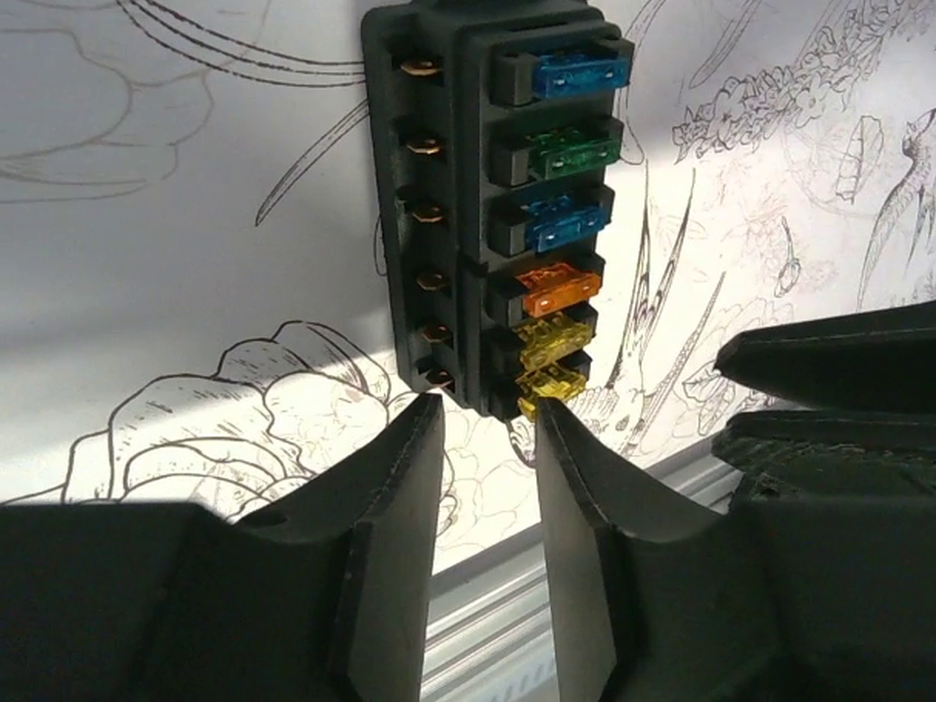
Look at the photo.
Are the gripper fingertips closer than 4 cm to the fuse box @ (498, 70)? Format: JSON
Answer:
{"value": false}
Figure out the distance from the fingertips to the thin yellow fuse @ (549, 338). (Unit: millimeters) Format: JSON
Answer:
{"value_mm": 26}
